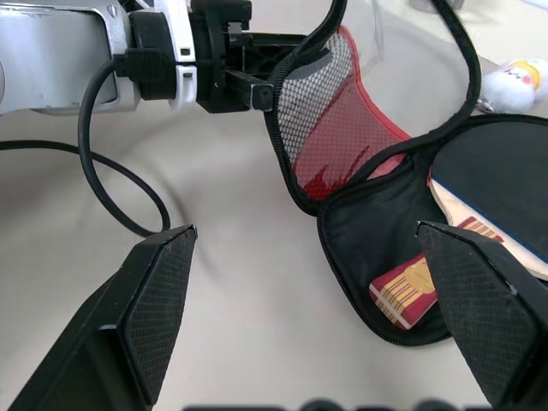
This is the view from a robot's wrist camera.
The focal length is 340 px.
Is the spot at pixel (425,239) less than 0.15m out from the lens?
Yes.
Is it the case that the spot at pixel (451,235) lies farther from the camera than the spot at pixel (369,148)?
No.
Which of these is closer to the viewer: the spot at pixel (166,283) or the spot at pixel (151,228)?
The spot at pixel (166,283).
How much distance separates the camera from the spot at pixel (82,72)? A rough figure will do.
Approximately 0.18m.
How far away does the spot at pixel (144,281) sit from the point where this was shot? A rough figure will do.
Approximately 0.07m.
